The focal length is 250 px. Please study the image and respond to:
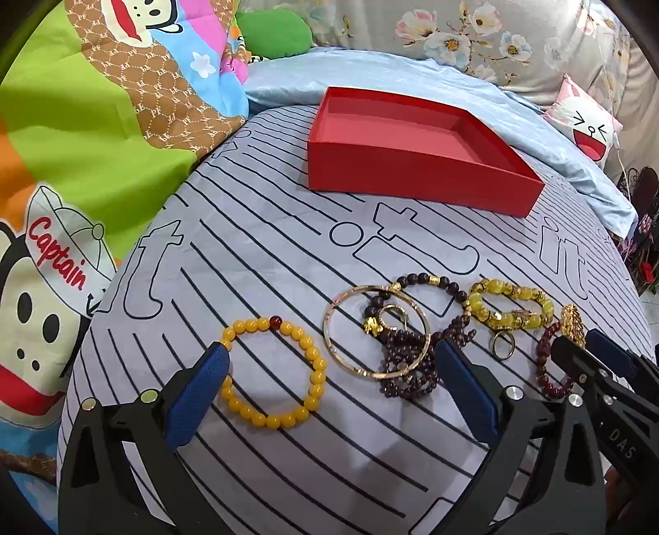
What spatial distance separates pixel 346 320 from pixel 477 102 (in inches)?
25.90

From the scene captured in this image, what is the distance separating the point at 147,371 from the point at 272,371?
8.1cm

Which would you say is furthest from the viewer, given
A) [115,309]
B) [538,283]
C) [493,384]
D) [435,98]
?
[435,98]

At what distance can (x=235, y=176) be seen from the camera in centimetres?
23.5

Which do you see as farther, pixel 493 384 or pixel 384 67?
pixel 384 67

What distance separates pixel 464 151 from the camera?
12.23 inches

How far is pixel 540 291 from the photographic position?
0.513 feet

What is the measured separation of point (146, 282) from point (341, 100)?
376mm

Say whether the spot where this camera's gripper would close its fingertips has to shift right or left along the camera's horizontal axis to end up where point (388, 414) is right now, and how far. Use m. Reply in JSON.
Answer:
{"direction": "right", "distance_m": 0.031}

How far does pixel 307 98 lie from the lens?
1.235 feet

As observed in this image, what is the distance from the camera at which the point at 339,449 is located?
10.2cm

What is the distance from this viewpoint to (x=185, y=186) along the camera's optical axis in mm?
225

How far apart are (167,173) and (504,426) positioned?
0.311 meters

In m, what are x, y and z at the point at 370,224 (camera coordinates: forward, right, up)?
(0.198, 0.032, 0.034)

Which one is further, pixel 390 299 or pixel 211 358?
pixel 390 299

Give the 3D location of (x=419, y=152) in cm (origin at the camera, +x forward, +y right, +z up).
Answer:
(18.1, 7.3, 9.4)

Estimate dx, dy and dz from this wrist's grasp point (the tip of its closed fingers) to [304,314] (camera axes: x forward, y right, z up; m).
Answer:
(0.018, -0.015, 0.007)

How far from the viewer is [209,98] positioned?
1.019ft

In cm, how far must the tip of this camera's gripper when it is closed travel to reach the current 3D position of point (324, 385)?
2.9

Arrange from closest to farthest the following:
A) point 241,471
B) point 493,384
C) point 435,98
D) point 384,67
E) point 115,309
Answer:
1. point 493,384
2. point 241,471
3. point 115,309
4. point 435,98
5. point 384,67

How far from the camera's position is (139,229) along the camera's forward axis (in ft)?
0.673

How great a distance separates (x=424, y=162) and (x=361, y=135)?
0.154m

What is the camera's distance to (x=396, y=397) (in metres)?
0.120

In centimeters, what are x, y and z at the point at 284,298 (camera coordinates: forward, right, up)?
(15.4, -2.8, -1.9)

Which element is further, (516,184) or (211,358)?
(516,184)

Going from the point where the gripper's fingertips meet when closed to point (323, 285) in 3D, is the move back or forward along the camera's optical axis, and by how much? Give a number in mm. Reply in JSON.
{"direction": "forward", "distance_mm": 31}

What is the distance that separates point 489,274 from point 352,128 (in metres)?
0.268
